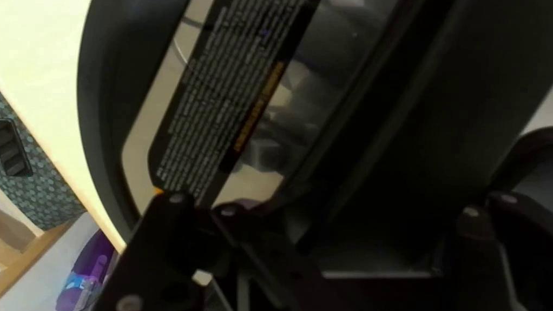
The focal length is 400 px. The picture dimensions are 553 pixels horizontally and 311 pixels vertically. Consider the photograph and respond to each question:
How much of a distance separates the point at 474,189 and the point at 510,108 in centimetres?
2.5

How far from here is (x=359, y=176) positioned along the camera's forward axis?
0.12 meters

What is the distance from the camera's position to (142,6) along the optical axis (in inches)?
6.37

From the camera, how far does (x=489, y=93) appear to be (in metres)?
0.11

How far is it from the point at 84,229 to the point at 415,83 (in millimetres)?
1521

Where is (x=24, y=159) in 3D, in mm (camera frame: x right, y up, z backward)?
(-603, -9, -918)

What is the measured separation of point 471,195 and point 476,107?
0.03 meters

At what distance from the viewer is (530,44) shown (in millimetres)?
108

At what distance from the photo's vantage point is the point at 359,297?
91 mm

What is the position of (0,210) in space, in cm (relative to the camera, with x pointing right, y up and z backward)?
(-76.7, -15.2, -106.3)

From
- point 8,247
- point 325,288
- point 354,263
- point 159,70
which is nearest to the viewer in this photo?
point 325,288

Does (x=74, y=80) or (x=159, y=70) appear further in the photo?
(x=74, y=80)

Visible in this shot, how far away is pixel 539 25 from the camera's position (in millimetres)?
106

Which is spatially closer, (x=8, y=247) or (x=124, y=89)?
(x=124, y=89)

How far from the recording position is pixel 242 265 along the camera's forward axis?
0.10 metres

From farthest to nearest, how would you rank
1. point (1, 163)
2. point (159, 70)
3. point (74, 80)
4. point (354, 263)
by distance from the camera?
point (1, 163) → point (74, 80) → point (159, 70) → point (354, 263)

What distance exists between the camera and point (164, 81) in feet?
0.56

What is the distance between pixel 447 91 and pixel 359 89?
24 mm

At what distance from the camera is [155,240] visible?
0.346 feet

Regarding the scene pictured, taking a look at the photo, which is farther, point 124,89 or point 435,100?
point 124,89

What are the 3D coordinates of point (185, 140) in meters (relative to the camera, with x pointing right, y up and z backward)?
(-0.041, 0.007, -0.177)

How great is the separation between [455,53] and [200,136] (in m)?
0.11
